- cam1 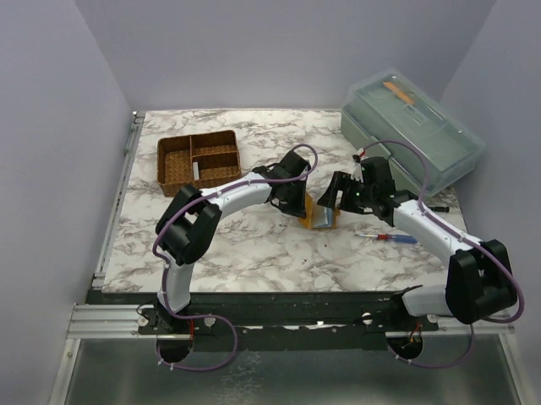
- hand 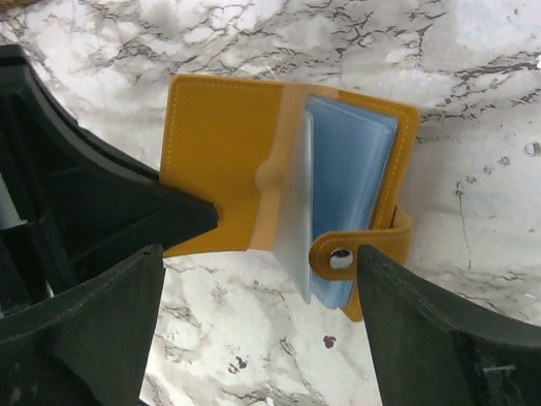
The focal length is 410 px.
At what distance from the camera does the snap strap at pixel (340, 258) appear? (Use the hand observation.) 0.160m
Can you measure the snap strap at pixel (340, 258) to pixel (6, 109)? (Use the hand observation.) 0.128m
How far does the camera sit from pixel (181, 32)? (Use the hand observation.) 0.266m
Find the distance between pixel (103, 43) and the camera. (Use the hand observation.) 0.308m
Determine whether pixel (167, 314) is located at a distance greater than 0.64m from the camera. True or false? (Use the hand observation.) false
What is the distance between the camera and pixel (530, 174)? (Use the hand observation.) 0.178m
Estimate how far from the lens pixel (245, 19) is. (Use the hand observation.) 0.239m
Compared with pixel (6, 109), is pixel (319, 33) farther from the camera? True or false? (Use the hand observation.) true
